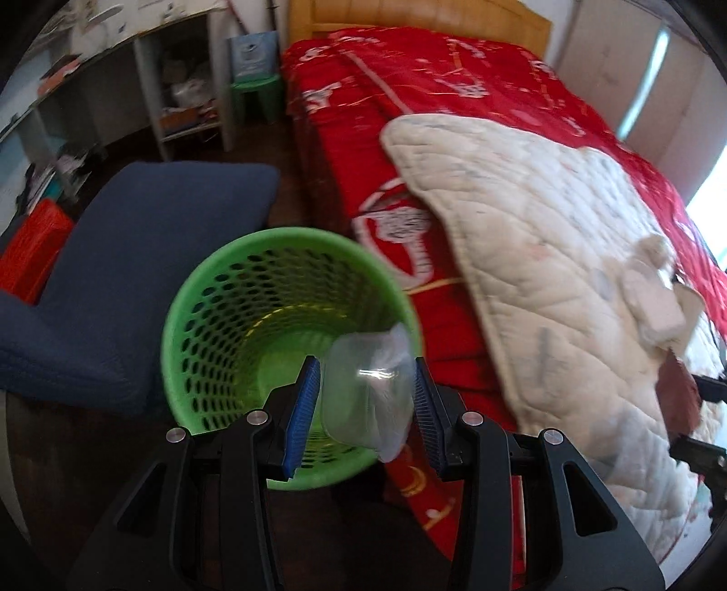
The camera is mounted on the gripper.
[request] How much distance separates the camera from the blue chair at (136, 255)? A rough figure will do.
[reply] It's 292 millimeters away.
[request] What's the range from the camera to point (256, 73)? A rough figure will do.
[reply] It's about 1038 millimeters away.
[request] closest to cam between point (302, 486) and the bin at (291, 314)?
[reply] Closer: point (302, 486)
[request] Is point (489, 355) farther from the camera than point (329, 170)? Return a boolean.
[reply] False
